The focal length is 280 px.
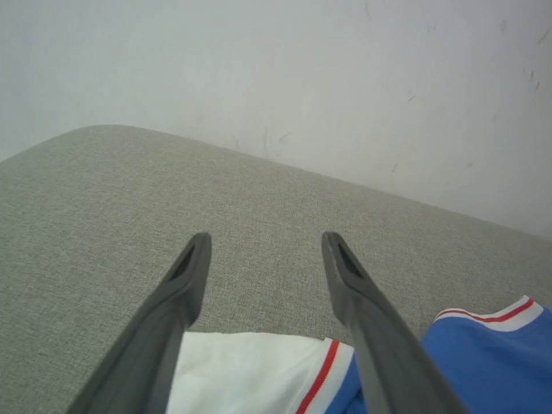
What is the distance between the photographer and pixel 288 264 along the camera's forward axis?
0.826ft

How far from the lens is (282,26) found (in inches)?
18.11

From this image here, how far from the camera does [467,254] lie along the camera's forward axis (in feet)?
1.069

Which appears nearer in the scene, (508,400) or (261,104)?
(508,400)

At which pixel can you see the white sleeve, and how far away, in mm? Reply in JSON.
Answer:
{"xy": [245, 368], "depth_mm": 174}

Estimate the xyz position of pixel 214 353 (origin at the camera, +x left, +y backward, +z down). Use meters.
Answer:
(0.039, -0.179, 0.092)

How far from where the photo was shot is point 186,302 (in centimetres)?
7.9

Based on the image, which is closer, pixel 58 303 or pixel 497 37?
pixel 58 303

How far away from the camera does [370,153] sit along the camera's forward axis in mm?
550

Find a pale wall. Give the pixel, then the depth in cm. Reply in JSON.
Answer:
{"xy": [314, 75], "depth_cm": 49.3}

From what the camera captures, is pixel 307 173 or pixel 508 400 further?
pixel 307 173

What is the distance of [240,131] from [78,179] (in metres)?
0.332

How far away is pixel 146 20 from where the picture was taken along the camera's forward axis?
0.495m

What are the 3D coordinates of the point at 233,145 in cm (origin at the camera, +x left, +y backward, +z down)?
(9.0, -60.1, -13.1)

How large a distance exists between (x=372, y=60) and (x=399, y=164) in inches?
7.91

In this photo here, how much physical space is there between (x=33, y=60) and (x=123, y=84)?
21.6 centimetres

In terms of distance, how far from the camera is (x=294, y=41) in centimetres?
46.9

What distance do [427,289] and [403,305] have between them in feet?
0.127

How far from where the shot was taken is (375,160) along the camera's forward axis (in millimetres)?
557
